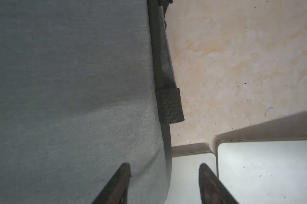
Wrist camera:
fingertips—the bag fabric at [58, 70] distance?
approx 0.11 m
